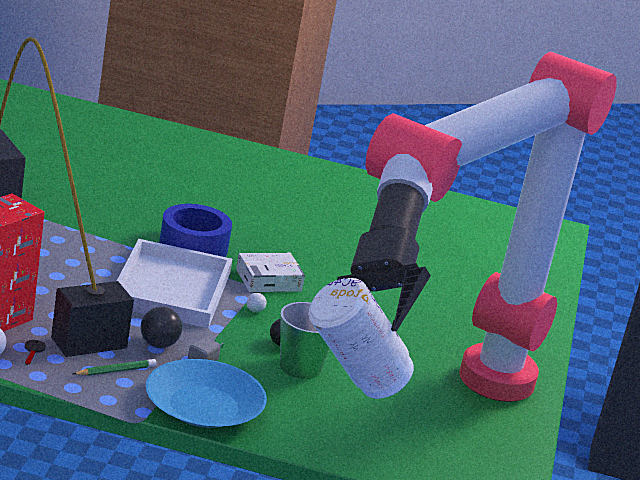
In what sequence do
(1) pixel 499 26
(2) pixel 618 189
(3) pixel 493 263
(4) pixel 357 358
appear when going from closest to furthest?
(4) pixel 357 358, (3) pixel 493 263, (2) pixel 618 189, (1) pixel 499 26

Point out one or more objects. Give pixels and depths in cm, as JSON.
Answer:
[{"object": "jar", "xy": [361, 337], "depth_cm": 173.9}, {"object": "charger", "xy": [205, 349], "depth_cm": 217.9}]

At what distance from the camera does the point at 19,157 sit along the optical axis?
2.41 meters

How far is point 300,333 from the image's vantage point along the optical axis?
2166 millimetres

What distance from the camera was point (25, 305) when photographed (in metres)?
2.20

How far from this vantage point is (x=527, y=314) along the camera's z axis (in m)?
2.19

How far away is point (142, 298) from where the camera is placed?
2.28 metres

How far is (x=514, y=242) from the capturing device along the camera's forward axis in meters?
2.17

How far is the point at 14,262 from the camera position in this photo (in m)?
2.14

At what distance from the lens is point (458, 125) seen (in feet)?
6.50

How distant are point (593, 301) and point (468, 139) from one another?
2.66m

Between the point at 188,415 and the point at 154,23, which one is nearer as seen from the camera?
the point at 188,415

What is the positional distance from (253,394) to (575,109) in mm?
553

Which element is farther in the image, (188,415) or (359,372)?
(188,415)

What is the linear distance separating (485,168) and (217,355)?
316.5cm

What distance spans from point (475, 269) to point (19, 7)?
269.4 centimetres

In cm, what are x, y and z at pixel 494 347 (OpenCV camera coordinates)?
(24.0, 14.8, 224.0)

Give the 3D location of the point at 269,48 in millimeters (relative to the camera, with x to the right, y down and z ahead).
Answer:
(-114, -433, 3681)
